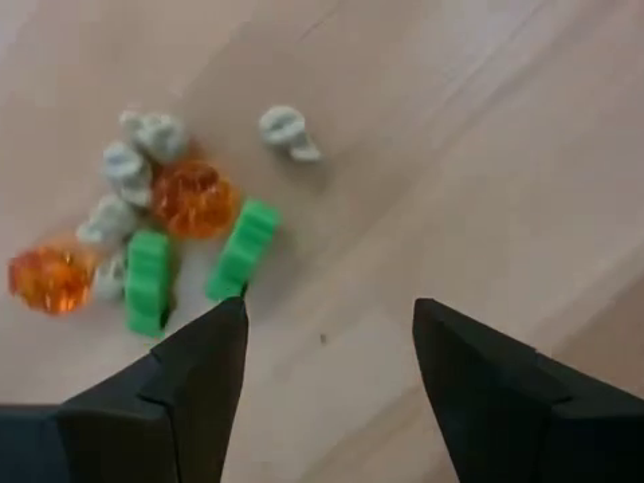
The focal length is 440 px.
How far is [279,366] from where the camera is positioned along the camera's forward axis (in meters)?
0.149

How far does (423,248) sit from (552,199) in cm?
4.3

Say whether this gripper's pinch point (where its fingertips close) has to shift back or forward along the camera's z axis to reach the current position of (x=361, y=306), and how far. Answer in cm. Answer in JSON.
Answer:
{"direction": "forward", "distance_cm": 3.5}

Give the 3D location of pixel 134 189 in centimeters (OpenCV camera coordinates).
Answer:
(-5.5, -1.5, 12.6)

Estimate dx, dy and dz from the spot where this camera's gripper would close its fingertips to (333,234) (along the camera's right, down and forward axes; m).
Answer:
(0.000, -0.022, 0.028)

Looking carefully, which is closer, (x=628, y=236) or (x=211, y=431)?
(x=211, y=431)

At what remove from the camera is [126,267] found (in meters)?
0.130

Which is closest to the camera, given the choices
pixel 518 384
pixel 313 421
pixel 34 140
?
pixel 518 384

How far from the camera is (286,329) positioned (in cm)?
14.5

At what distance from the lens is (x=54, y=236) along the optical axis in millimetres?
132

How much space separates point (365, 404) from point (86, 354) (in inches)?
3.87

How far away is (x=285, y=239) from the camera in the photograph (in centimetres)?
13.7

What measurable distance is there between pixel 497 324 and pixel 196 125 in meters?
0.117

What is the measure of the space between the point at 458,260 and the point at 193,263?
85mm

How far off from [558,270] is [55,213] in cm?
16.2

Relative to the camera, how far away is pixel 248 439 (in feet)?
0.509

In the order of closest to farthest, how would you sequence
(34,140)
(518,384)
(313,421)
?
1. (518,384)
2. (34,140)
3. (313,421)

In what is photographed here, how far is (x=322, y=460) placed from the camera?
0.159 meters

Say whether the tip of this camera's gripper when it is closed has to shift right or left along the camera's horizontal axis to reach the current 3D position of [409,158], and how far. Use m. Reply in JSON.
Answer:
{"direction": "right", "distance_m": 0.023}

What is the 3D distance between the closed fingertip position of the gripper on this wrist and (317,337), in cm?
3.9

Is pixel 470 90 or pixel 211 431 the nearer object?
pixel 211 431

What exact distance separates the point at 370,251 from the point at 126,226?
0.076 meters

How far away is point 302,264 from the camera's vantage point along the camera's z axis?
0.140 metres

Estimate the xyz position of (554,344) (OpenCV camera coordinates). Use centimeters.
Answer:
(8.0, 3.5, 15.3)

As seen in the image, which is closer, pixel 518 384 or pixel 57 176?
pixel 518 384

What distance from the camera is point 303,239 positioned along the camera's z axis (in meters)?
0.138

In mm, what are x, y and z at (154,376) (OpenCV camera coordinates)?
(-25, 20, 64)
